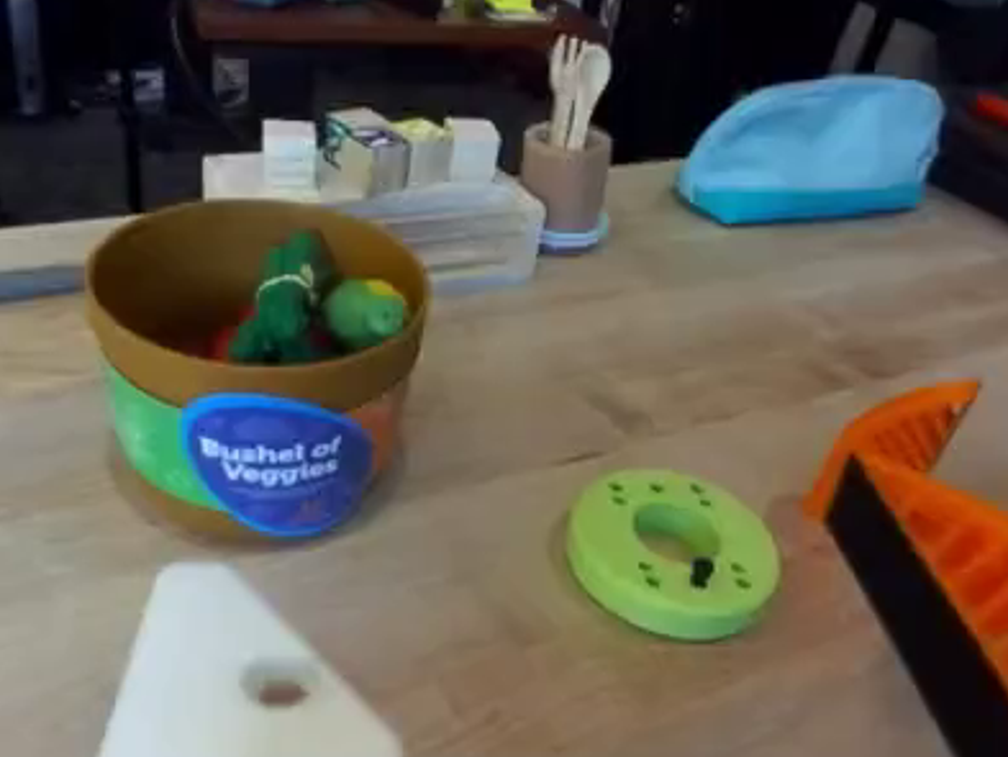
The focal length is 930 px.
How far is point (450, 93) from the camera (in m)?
3.147
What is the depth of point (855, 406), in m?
0.529
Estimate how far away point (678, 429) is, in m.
0.492
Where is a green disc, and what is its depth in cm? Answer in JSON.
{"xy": [691, 596], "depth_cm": 37.0}
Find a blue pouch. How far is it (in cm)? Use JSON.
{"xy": [822, 144], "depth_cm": 70.5}
